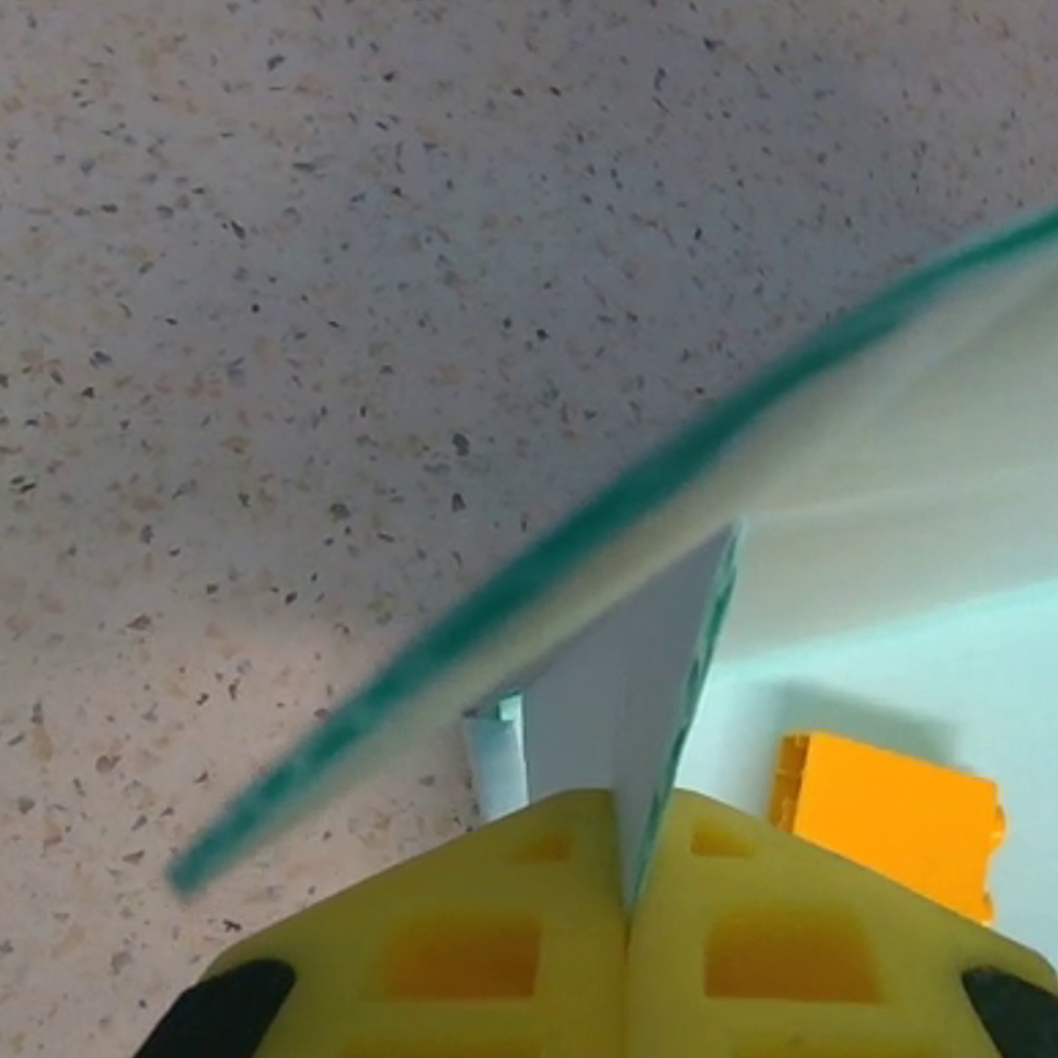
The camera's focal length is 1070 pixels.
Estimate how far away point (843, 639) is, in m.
0.21
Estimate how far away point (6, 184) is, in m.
0.20
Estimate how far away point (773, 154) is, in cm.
25.2
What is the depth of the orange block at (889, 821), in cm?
19.9
